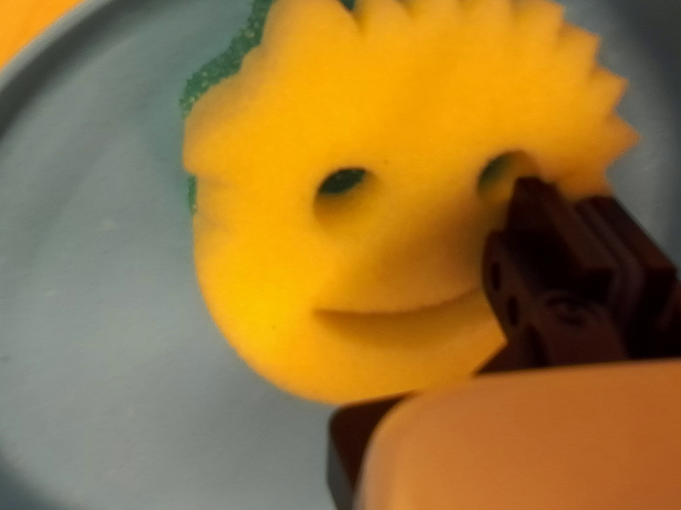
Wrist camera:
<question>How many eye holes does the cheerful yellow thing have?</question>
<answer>Two eye holes.</answer>
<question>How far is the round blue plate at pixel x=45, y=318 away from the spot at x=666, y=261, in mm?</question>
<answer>148 mm</answer>
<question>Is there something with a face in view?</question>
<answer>Yes, there is a yellow sponge-like object with a smiling face.</answer>
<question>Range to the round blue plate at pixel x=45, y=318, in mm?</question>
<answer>176 mm</answer>
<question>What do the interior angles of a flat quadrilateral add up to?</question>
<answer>They add up to 360 degrees.</answer>
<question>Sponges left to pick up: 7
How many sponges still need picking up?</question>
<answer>7 sponges</answer>
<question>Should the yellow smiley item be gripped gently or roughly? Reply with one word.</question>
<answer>Gently</answer>
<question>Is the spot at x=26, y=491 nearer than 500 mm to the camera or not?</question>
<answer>yes</answer>
